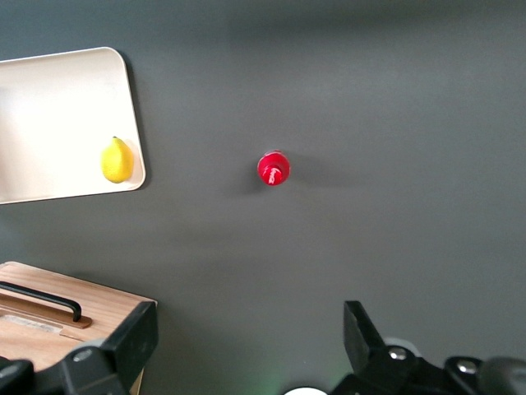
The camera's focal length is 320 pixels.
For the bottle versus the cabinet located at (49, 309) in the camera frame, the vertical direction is up.
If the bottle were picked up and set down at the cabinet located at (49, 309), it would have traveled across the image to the left.
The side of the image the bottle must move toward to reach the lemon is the left.
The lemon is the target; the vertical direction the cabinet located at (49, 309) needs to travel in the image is up.
